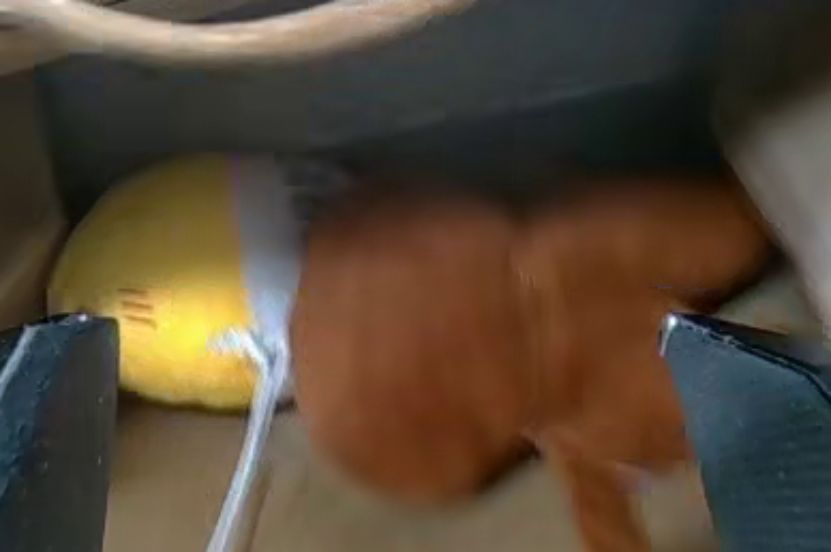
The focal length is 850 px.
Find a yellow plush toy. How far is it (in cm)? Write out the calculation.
Location: (187, 253)
Opposite edges: (141, 395), (212, 157)
Apparent span = √((212 - 141)² + (395 - 157)²) = 248 px
Real span ≈ 6.3 cm
Distance from the camera = focal length × real span / apparent span = 850 × 6.3 / 248 = 21.6 cm
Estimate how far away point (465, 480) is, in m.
0.171
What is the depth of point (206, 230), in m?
0.204
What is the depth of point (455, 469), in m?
0.169
